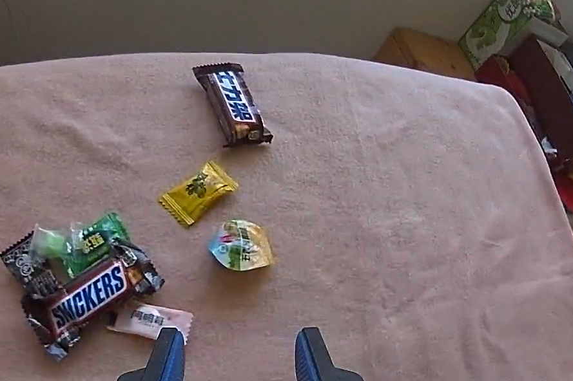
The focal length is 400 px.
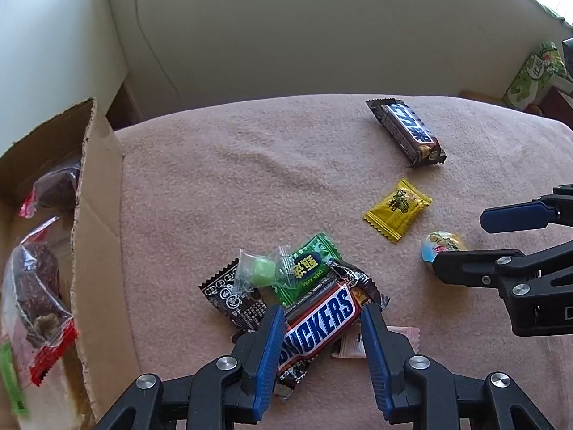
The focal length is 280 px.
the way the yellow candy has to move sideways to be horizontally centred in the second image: left.
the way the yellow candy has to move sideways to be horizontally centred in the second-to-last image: right.
